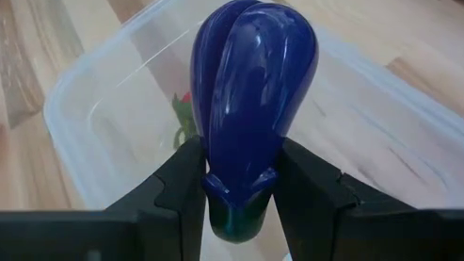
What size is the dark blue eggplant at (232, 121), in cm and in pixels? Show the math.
Physical size ≈ 5.7 cm
Edge pixels: (207, 194), (273, 3)
Size in pixels = √((273 - 207)² + (194 - 3)²) = 202 px
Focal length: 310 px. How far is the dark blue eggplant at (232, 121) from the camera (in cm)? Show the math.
Depth = focal length · physical size / size in pixels = 310 · 5.7 / 202 = 8.7 cm
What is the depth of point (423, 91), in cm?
19.8
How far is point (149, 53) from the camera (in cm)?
18.2
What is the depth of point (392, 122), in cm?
19.3
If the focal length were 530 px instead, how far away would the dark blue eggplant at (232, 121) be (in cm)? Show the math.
Depth = focal length · physical size / size in pixels = 530 · 5.7 / 202 = 15.0 cm
